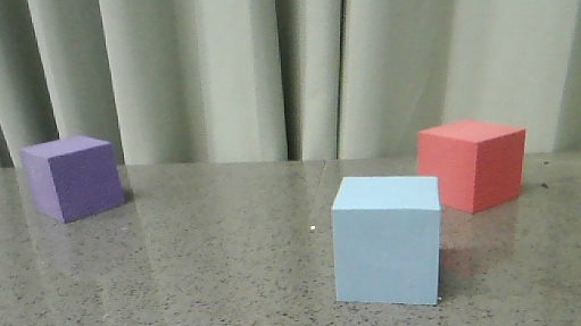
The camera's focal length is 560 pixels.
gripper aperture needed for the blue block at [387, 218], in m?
0.059

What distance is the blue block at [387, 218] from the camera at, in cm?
31.5

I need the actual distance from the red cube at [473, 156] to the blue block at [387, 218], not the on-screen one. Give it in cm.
16.0

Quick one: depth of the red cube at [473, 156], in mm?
437

